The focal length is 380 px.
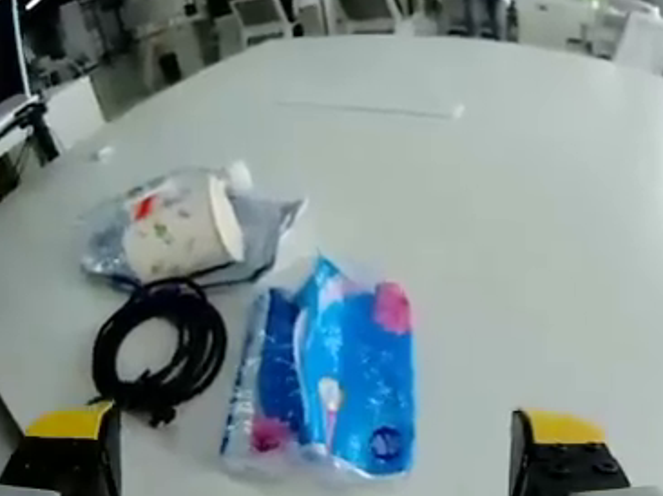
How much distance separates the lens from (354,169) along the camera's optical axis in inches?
16.21

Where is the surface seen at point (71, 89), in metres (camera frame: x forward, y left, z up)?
(1.622, 1.421, 0.881)

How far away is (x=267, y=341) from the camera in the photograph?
0.246 metres

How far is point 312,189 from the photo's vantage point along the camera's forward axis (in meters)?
0.391

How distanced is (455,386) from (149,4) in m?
5.856

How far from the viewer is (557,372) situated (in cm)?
20.3

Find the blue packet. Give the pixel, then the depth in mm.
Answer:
(330,377), 208 mm

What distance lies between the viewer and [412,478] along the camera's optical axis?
172mm

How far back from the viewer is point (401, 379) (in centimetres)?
21.3

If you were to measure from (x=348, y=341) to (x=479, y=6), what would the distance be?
2.850 meters

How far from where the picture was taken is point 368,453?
7.09 inches

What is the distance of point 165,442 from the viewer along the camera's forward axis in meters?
0.199

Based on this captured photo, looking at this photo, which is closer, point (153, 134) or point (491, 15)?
point (153, 134)

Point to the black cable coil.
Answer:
(160, 344)

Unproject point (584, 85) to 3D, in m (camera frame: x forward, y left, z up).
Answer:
(0.577, -0.496, 0.311)

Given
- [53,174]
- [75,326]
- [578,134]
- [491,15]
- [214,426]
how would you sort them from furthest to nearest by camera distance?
1. [491,15]
2. [53,174]
3. [578,134]
4. [75,326]
5. [214,426]

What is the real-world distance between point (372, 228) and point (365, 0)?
254.7cm

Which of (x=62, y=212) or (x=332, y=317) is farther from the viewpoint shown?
(x=62, y=212)

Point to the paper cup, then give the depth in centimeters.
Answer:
[182,228], 25.7 centimeters

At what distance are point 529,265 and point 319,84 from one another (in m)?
0.544
